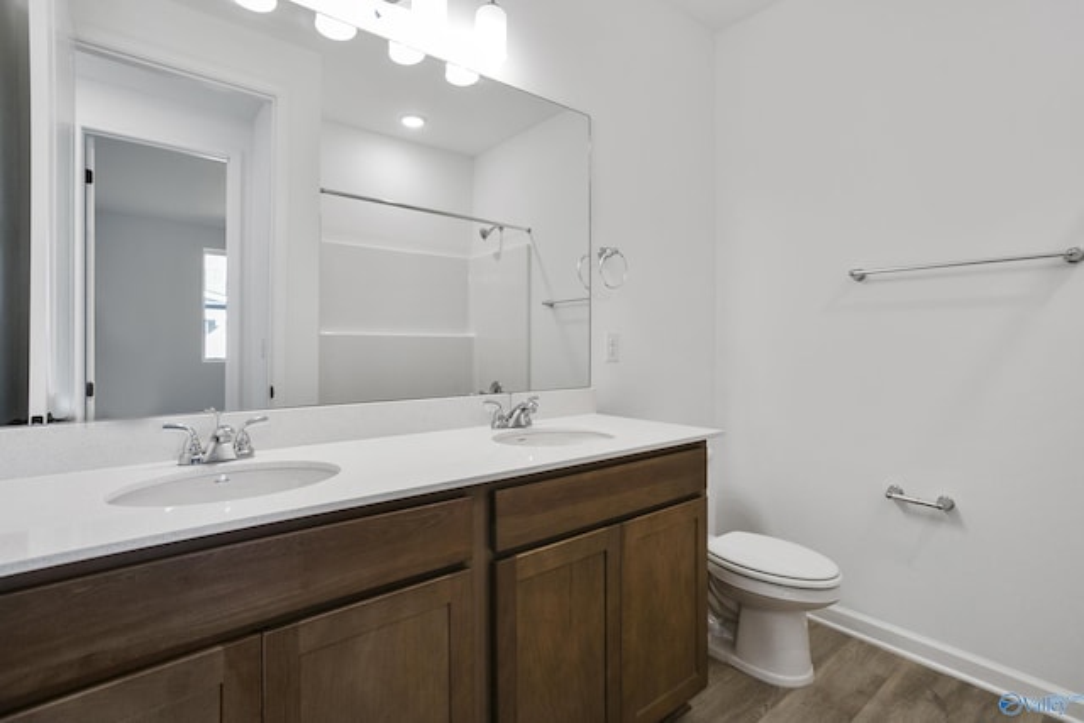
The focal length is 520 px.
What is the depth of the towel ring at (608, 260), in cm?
200.2
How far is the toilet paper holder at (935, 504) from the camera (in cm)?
182.2
